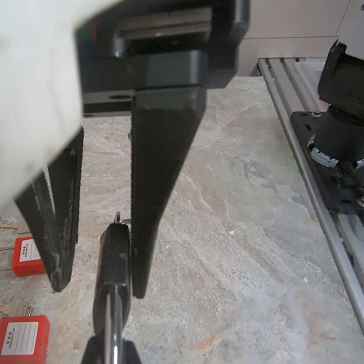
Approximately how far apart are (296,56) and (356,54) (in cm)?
37.7

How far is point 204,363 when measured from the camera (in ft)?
0.901

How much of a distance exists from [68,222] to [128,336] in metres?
0.189

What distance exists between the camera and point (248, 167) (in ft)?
1.536

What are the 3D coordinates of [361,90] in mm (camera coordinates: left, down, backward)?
(-192, -97, -394)

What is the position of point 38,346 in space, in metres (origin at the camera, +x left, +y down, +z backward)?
(0.129, 0.141, -0.238)

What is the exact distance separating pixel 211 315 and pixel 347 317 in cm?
12.7

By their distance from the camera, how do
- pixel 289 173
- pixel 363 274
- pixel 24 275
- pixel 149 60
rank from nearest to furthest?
pixel 149 60, pixel 24 275, pixel 363 274, pixel 289 173

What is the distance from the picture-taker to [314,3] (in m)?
0.656

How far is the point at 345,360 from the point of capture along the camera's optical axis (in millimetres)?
300

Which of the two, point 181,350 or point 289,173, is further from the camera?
point 289,173

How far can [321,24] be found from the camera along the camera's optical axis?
683 mm

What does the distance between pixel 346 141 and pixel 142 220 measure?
1.342ft

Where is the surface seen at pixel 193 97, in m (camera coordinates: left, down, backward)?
(-0.002, -0.021, -0.082)

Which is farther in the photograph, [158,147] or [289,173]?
[289,173]

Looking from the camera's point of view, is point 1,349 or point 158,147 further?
point 1,349

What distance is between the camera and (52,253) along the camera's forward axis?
0.367 ft

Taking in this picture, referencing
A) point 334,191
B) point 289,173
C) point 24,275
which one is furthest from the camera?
point 289,173

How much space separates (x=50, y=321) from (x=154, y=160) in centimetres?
26.2

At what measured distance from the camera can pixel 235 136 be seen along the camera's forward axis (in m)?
0.521

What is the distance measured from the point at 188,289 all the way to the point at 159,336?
57mm

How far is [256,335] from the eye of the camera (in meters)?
0.300

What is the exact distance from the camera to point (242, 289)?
1.081 feet
